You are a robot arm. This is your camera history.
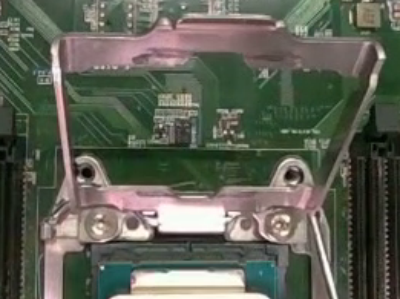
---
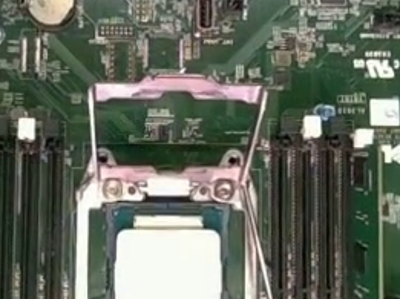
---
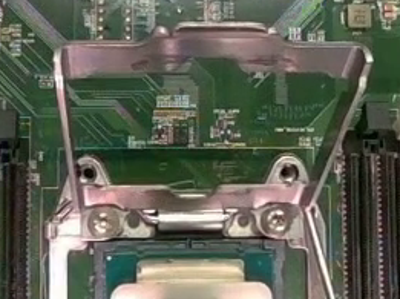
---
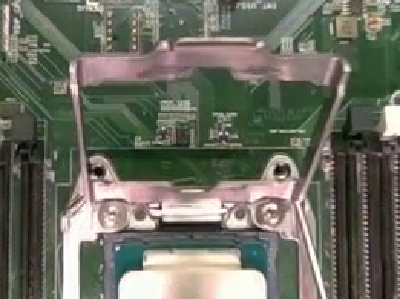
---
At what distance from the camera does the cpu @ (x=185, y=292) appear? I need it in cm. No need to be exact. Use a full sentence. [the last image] Seen from the camera, the cpu @ (x=185, y=292) lies at a depth of 18 cm.
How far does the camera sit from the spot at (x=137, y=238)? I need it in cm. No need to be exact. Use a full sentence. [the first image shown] The distance from the camera to the spot at (x=137, y=238) is 16 cm.
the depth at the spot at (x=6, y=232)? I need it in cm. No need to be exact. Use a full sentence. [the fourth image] Seen from the camera, the spot at (x=6, y=232) lies at a depth of 18 cm.
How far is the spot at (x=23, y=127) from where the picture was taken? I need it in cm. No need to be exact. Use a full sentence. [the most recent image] The spot at (x=23, y=127) is at a depth of 16 cm.
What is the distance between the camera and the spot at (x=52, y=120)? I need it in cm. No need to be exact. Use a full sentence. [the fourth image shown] Seen from the camera, the spot at (x=52, y=120) lies at a depth of 18 cm.
